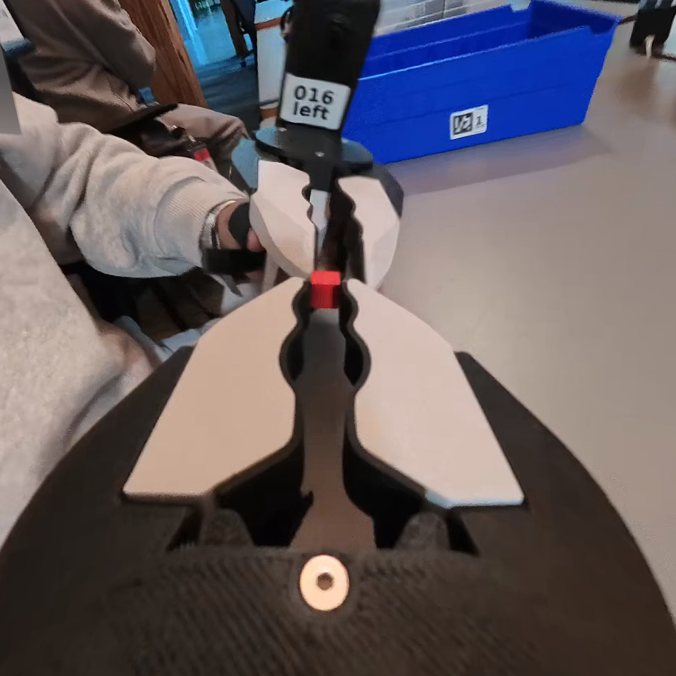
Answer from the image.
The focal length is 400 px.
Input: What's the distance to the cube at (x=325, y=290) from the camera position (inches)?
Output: Approx. 5.3 inches.
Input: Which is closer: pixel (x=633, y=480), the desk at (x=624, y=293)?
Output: Pixel (x=633, y=480).
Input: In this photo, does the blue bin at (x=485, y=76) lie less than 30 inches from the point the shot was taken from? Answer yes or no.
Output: Yes.
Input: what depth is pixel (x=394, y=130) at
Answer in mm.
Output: Approx. 443 millimetres.
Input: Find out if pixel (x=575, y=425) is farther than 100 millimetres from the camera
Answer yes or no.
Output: Yes.
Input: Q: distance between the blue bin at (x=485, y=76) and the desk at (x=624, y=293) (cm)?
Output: Approx. 27.9 centimetres.
